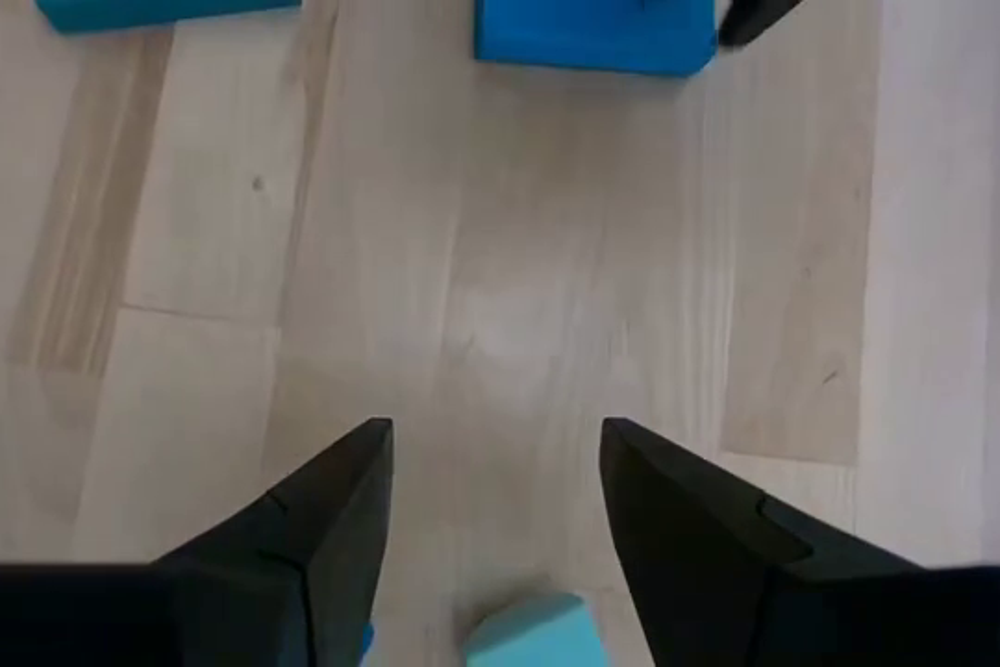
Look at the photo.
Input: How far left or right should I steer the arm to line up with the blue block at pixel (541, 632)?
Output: Right by 16 mm
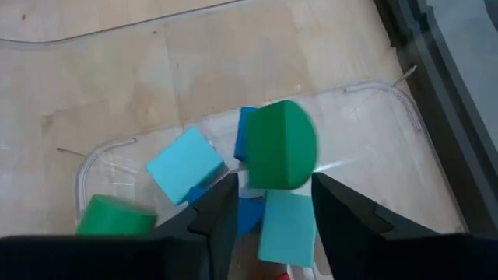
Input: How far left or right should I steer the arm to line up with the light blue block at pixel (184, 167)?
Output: Left by 48 mm
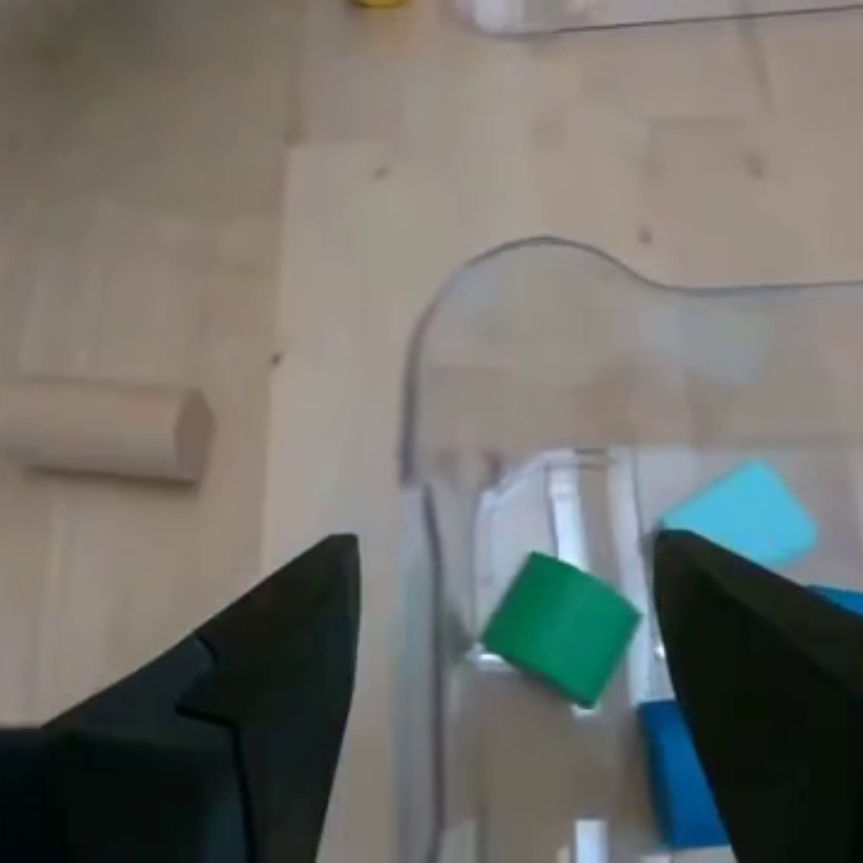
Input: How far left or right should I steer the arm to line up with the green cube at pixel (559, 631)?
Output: Right by 25 mm
